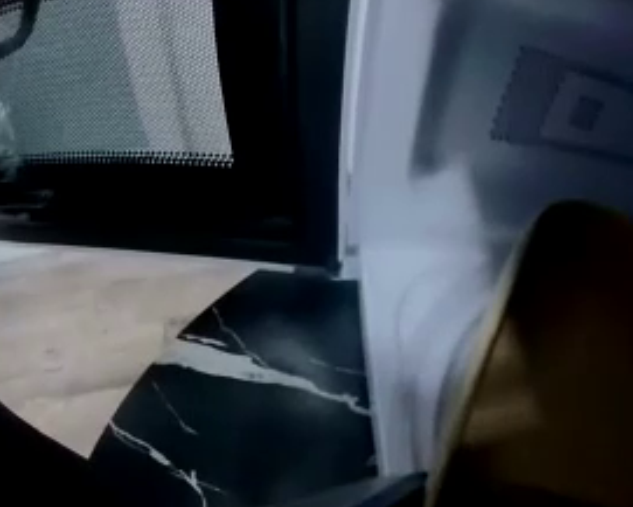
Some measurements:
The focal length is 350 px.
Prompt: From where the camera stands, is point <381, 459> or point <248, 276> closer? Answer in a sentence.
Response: From the camera's viewpoint, the closer of point <381, 459> and point <248, 276> is point <381, 459>.

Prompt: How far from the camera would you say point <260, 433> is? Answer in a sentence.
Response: Looking through the camera, point <260, 433> is about 19.0 centimetres away.

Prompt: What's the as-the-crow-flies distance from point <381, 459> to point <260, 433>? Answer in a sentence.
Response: Taking depth into account, point <381, 459> and point <260, 433> are 7.0 centimetres apart.

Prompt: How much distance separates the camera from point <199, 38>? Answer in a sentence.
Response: The z-distance from the camera to point <199, 38> is 16.5 centimetres.

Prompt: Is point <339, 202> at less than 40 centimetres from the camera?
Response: Yes.

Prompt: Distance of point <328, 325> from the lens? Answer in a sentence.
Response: The camera is separated from point <328, 325> by 22.9 centimetres.

